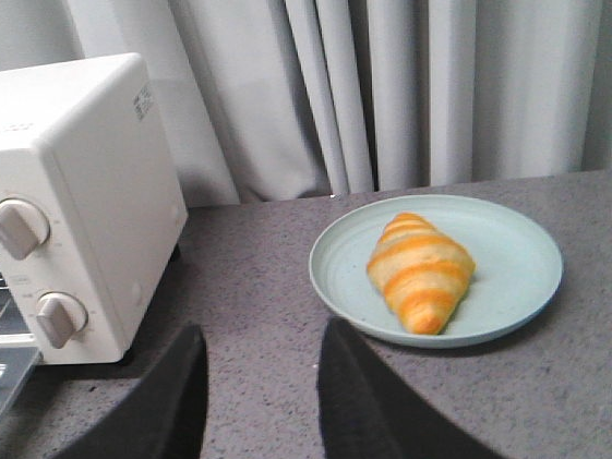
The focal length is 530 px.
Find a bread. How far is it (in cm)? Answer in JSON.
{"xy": [421, 270], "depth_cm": 41.4}
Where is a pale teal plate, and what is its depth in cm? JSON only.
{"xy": [518, 260], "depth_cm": 45.8}
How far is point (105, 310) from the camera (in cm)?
38.3
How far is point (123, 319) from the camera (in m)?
0.406
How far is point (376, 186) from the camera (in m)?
0.638
